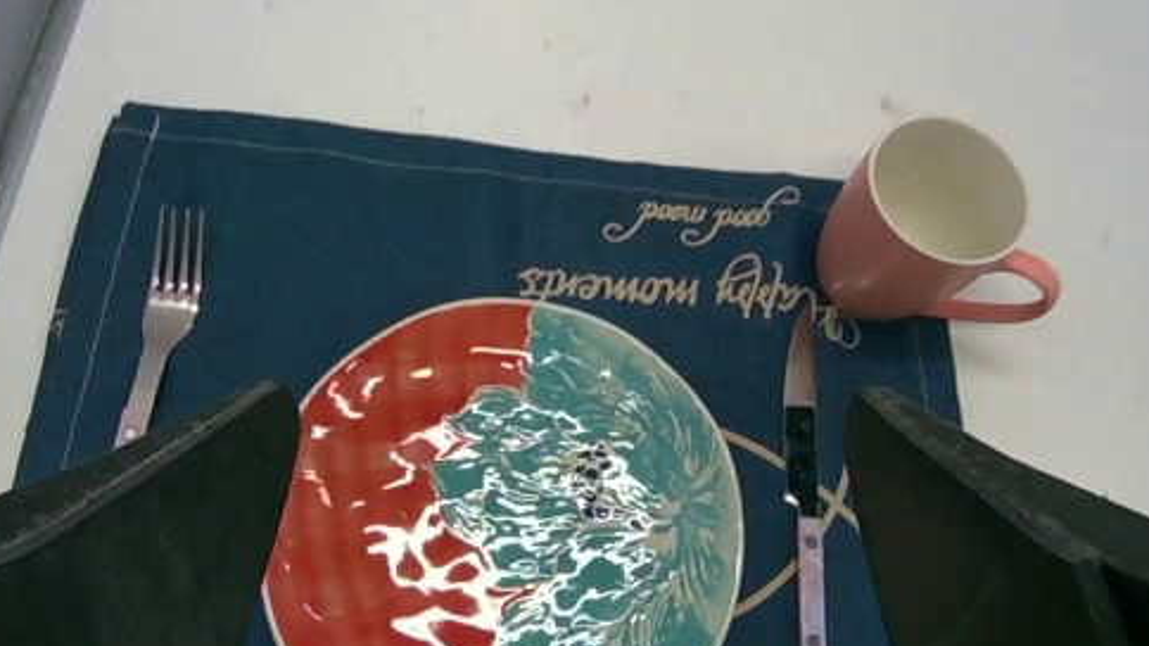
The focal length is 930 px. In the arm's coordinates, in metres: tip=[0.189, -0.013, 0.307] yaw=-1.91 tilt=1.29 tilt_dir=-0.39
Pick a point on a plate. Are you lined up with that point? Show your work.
Plate: pixel (502, 542)
Spot straight below the gripper: (490, 585)
Gap right in the image: about 0.004 m
Gap up in the image: about 0.018 m
Image right, in the arm's axes = (cos(yaw), sin(yaw)) = (cos(-1.91), sin(-1.91)) = (-0.333, -0.943)
Image up, in the arm's axes = (-sin(yaw), cos(yaw)) = (0.943, -0.333)
Move = gap right * image right + gap up * image up = 0.004 * (-0.333, -0.943) + 0.018 * (0.943, -0.333) = (0.016, -0.010) m
Goal = tip + move = (0.189, -0.013) + (0.016, -0.010) = (0.205, -0.023) m
Distance to move = sqrt(0.016^2 + (-0.010)^2) = 0.019 m
Lined up (within 0.02 m)? 0.019 < 0.02, so yes
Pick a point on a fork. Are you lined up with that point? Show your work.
Fork: pixel (160, 317)
Spot straight below the gripper: (490, 585)
Gap right in the image: about -0.166 m
Gap up in the image: about 0.122 m
Image right, in the arm's axes = (cos(yaw), sin(yaw)) = (cos(-1.91), sin(-1.91)) = (-0.333, -0.943)
Image up, in the arm's axes = (-sin(yaw), cos(yaw)) = (0.943, -0.333)
Move = gap right * image right + gap up * image up = -0.166 * (-0.333, -0.943) + 0.122 * (0.943, -0.333) = (0.170, 0.116) m
Goal = tip + move = (0.189, -0.013) + (0.170, 0.116) = (0.359, 0.103) m
Distance to move = sqrt(0.170^2 + 0.116^2) = 0.206 m
Lined up (within 0.02 m)? 0.206 >= 0.02, so no
